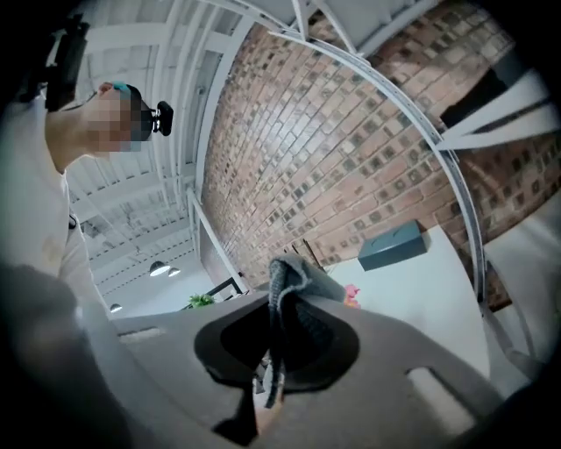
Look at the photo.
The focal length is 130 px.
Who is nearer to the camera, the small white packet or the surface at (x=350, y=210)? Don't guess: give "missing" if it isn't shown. missing
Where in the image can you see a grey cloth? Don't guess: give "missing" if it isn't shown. (x=294, y=288)
